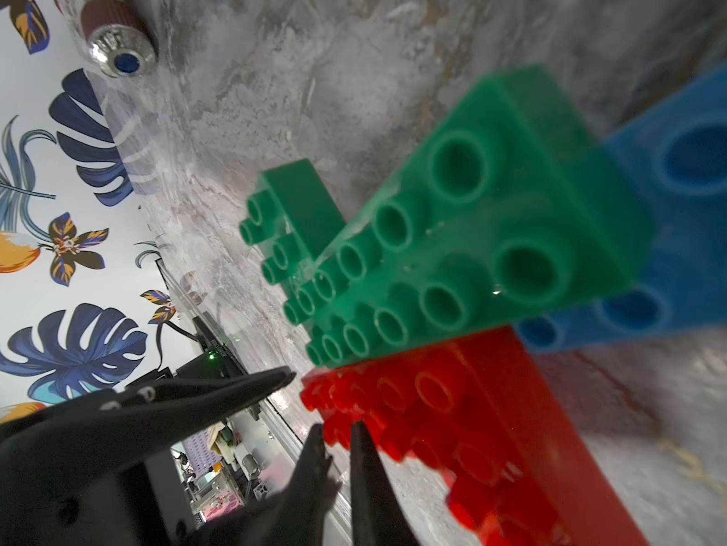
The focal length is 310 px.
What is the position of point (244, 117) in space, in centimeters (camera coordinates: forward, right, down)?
(15.2, -6.2, -7.5)

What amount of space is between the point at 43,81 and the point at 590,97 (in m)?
0.672

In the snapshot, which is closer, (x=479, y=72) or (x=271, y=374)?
(x=479, y=72)

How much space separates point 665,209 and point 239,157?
7.10 inches

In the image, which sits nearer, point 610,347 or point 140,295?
point 610,347

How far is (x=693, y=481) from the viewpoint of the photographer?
82 millimetres

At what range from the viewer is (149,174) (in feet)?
1.169

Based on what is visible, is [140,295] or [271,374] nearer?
[271,374]

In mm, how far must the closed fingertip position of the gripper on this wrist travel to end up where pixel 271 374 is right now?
43

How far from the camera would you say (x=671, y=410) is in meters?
0.079

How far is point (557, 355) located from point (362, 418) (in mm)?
59

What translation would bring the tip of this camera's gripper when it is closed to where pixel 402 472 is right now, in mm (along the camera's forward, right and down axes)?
(94, 29, 64)

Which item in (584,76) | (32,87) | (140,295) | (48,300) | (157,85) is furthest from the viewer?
(140,295)

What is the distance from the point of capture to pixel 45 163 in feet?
1.468

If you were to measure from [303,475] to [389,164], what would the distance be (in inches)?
3.48

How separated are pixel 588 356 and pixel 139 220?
705 mm

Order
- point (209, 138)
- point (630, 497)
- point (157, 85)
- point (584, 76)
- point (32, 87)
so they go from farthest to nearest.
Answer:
point (32, 87) → point (157, 85) → point (209, 138) → point (630, 497) → point (584, 76)

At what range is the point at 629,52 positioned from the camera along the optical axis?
5.9cm

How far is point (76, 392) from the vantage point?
0.612 metres

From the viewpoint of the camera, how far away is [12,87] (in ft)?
1.299

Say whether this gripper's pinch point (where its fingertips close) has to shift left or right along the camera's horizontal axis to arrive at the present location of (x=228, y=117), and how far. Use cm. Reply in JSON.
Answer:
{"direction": "left", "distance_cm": 6.9}

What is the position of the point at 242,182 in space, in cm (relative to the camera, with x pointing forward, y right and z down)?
(18.3, -7.5, -5.2)

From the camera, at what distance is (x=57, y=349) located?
21.87 inches

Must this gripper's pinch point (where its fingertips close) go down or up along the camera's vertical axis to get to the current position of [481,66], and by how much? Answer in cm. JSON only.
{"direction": "up", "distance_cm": 9.5}

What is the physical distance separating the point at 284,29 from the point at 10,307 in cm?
70.2

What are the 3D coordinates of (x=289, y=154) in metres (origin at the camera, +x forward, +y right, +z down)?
(0.139, -0.035, -0.052)

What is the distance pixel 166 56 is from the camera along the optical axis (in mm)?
187
